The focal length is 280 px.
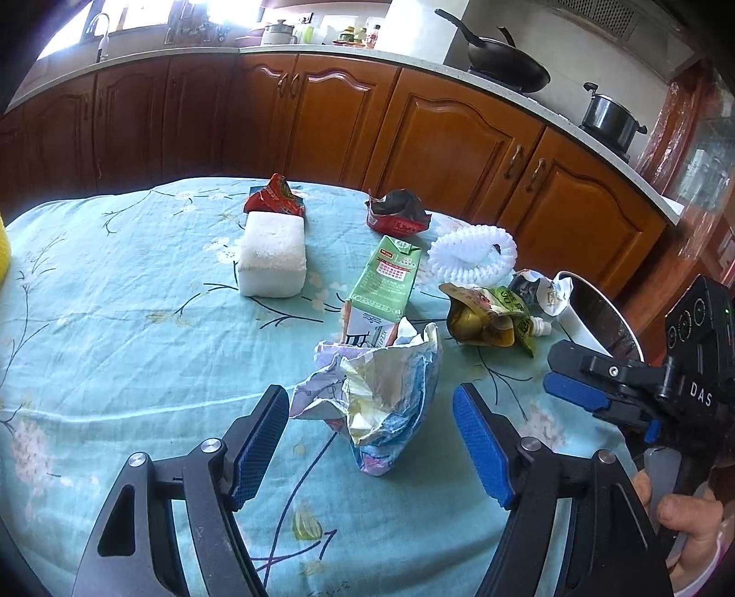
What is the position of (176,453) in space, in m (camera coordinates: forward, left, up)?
(0.112, 0.104, -0.082)

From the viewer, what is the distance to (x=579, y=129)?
485 millimetres

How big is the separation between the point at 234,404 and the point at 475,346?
193 millimetres

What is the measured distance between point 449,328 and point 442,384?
4.4 centimetres

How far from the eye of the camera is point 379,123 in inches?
31.97

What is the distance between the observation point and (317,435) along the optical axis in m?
0.147

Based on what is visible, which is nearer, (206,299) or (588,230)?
(206,299)

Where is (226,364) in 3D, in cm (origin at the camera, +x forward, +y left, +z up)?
(16.2, 8.9, -4.1)

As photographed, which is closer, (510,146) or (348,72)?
(510,146)

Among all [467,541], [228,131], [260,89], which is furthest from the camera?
[228,131]

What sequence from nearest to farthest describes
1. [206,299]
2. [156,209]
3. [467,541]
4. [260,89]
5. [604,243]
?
[467,541] < [206,299] < [156,209] < [604,243] < [260,89]

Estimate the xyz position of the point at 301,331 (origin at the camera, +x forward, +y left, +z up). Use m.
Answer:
(0.199, 0.047, -0.023)

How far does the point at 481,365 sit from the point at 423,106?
809 mm

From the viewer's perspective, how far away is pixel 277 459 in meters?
0.130

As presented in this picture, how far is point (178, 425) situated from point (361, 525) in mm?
114

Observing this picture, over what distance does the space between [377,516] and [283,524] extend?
0.049m

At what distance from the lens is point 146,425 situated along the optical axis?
11.5 centimetres

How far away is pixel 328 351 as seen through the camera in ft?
0.471

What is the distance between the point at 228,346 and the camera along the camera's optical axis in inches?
6.79

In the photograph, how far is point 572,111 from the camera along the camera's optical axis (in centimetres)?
80.7

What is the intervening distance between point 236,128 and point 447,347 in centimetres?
145.8

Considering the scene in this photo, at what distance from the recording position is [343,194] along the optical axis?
388 millimetres

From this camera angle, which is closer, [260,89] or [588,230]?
[588,230]
